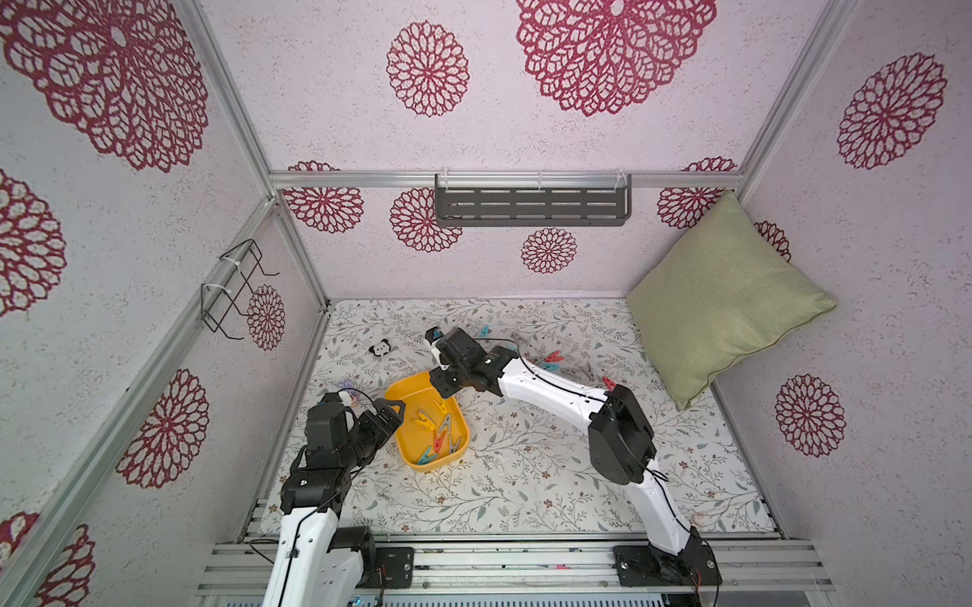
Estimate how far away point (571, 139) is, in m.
0.897
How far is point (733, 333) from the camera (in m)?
0.848
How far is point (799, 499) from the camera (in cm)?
82.2
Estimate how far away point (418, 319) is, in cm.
119.9
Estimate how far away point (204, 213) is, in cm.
75.3
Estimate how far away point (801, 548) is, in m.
0.796
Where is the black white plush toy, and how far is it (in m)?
(379, 349), 1.090 m
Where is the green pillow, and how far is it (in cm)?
(725, 291), 86.5 cm
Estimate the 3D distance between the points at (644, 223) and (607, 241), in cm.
11.1
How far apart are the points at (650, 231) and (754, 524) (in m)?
0.776
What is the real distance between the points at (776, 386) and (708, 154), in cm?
58.4
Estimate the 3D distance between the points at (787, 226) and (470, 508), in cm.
94.9
